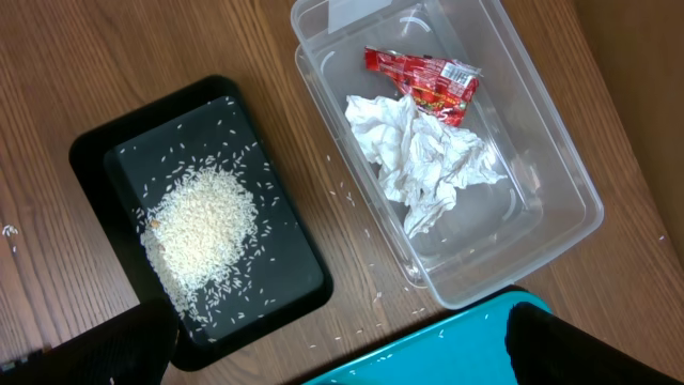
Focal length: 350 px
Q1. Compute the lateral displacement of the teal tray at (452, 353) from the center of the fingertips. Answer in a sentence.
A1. Measured sideways from the fingers, the position of the teal tray at (452, 353) is 0.13 metres to the right.

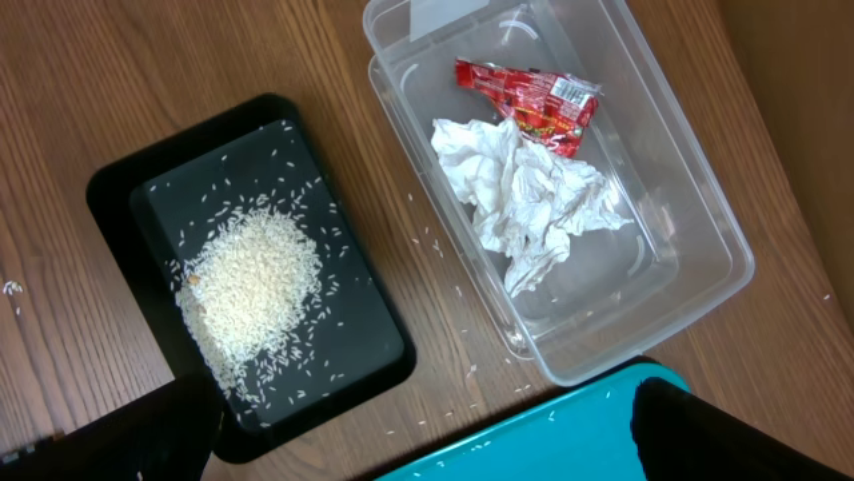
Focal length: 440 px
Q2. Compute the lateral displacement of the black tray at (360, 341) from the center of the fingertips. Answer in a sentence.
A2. Measured sideways from the fingers, the position of the black tray at (360, 341) is 0.06 metres to the left.

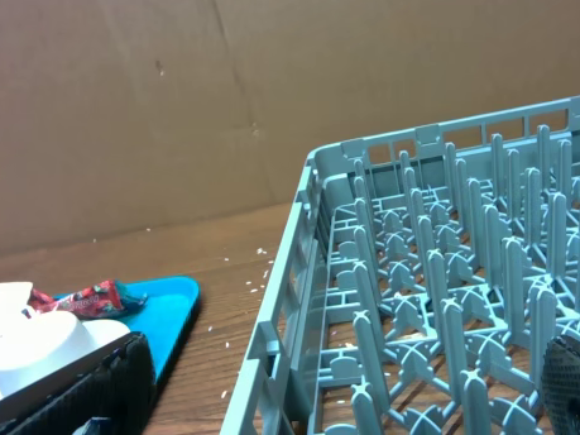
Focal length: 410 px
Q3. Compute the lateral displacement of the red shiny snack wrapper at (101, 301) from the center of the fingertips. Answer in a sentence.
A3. Measured sideways from the fingers, the position of the red shiny snack wrapper at (101, 301) is 0.25 metres to the left.

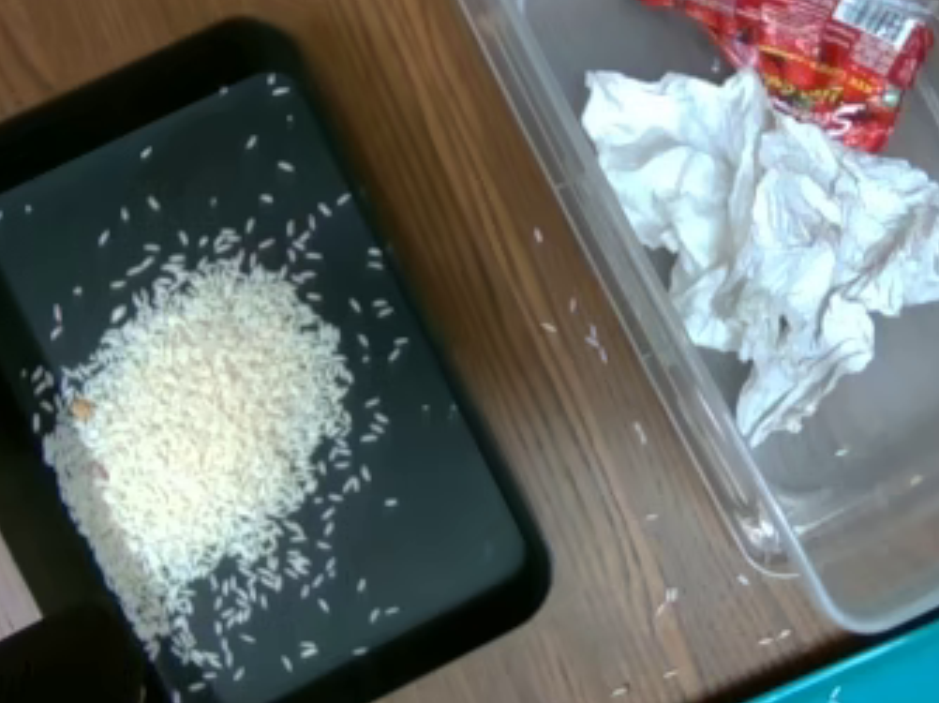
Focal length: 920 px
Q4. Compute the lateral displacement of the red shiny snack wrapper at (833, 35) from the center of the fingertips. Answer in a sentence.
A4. Measured sideways from the fingers, the position of the red shiny snack wrapper at (833, 35) is 0.11 metres to the right.

